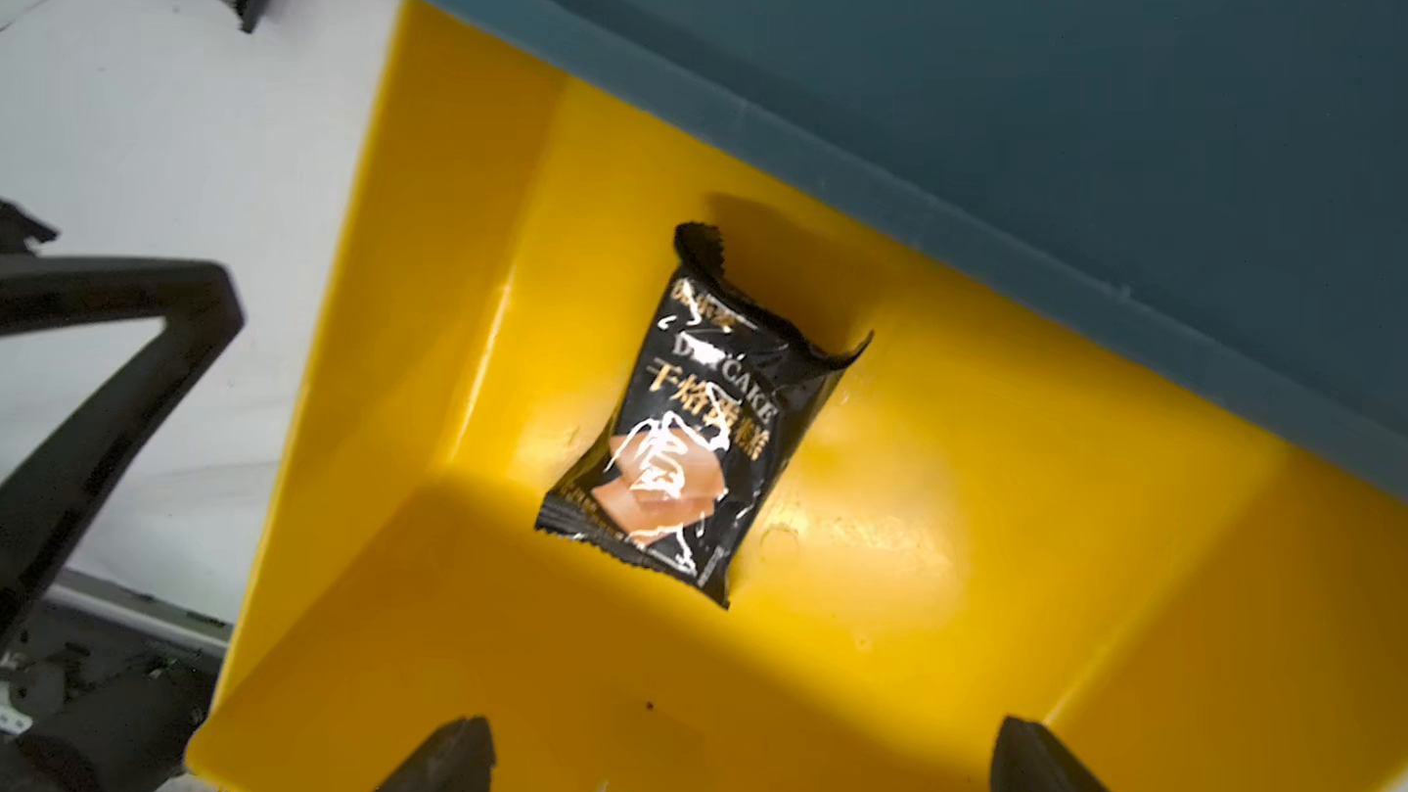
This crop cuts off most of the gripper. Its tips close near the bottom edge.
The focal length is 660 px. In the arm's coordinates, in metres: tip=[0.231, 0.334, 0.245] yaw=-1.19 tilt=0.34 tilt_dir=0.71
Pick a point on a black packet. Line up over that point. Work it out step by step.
Black packet: at (665, 490)
Where the gripper would land: (787, 525)
Offset right in the image ~ -0.029 m
Offset up in the image ~ 0.016 m
Image right, in the arm's axes = (cos(yaw), sin(yaw)) = (cos(-1.19), sin(-1.19)) = (0.372, -0.928)
Image up, in the arm's axes = (-sin(yaw), cos(yaw)) = (0.928, 0.372)
Move = offset right * image right + offset up * image up = -0.029 * (0.372, -0.928) + 0.016 * (0.928, 0.372) = (0.004, 0.033) m
Target = tip + move = (0.231, 0.334) + (0.004, 0.033) = (0.235, 0.367) m
Length of the move = sqrt(0.004**2 + 0.033**2) = 0.033 m
Lined up before the move (within 0.02 m)? 0.033 >= 0.02, so no
